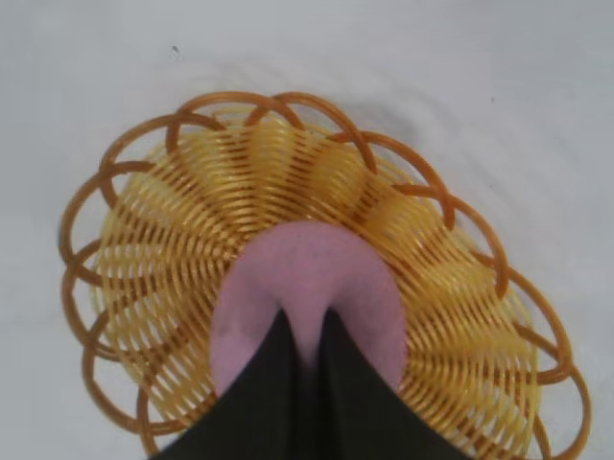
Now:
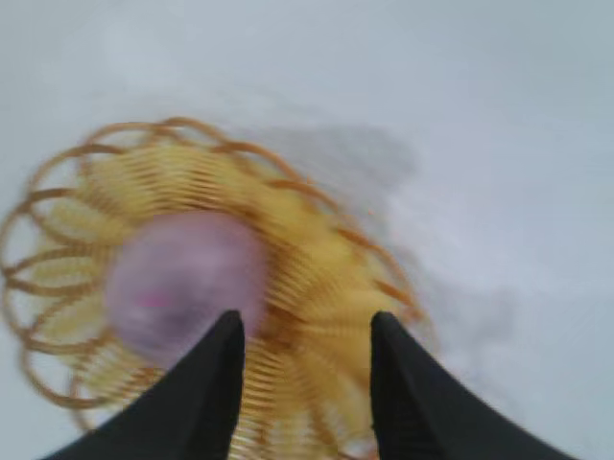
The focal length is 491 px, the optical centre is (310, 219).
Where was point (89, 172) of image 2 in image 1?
[174, 147]
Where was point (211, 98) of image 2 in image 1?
[317, 71]
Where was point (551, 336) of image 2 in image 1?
out of view
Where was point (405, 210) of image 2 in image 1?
[530, 229]
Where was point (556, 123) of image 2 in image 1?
out of view
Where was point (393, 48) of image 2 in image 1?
[545, 35]
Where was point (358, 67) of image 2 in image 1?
[499, 53]
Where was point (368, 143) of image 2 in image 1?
[498, 145]
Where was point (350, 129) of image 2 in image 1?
[478, 127]
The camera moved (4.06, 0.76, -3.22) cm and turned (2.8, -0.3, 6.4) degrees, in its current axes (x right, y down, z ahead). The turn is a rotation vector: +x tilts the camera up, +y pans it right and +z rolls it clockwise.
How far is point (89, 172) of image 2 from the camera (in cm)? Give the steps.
Same point in image 1: (174, 147)
Lens distortion: small
Corrected for the turn = (174, 147) rotated by (-2.8, 0.3, -6.4) degrees = (172, 187)
Parallax in x = 172 − 89 = 83 px
Pixels from centre = 172 − 310 = -138 px
Depth = (focal length × move right − pixels from centre × move ahead) / parallax = (491 × 4.06 − (-138) × (-3.22)) / 83 = (1993.46 − 444.36) / 83 = 1549.1 / 83 = 18.7 cm
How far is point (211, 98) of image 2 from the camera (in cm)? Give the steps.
Same point in image 1: (317, 71)
Lens distortion: small
Corrected for the turn = (317, 71) rotated by (-2.8, 0.3, -6.4) degrees = (304, 97)
Parallax in x = 304 − 211 = 93 px
Pixels from centre = 304 − 310 = -6 px
Depth = (focal length × move right − pixels from centre × move ahead) / parallax = (491 × 4.06 − (-6) × (-3.22)) / 93 = (1993.46 − 19.32) / 93 = 1974.14 / 93 = 21.2 cm
